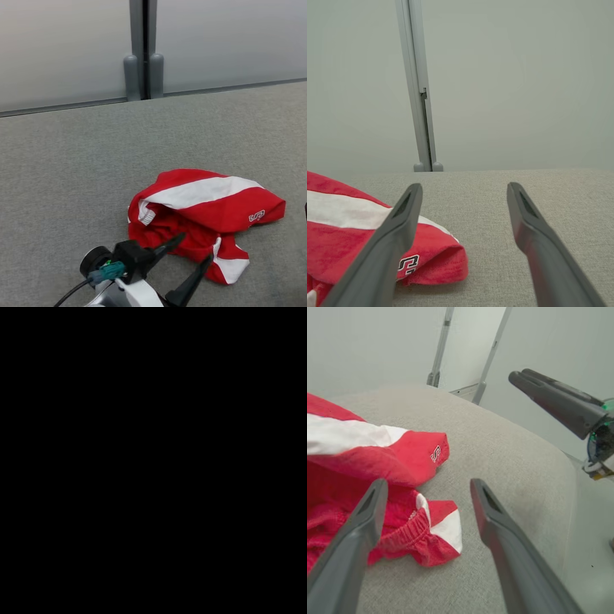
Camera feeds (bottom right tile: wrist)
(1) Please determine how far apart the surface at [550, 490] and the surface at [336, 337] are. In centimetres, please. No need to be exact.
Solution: Approx. 76 cm
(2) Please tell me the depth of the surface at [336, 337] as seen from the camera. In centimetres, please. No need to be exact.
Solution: Approx. 63 cm
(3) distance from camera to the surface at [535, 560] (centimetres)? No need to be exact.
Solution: Approx. 7 cm
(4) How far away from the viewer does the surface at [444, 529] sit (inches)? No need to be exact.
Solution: Approx. 7 in
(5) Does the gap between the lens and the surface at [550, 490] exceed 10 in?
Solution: Yes
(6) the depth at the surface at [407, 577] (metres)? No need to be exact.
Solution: Approx. 0.17 m
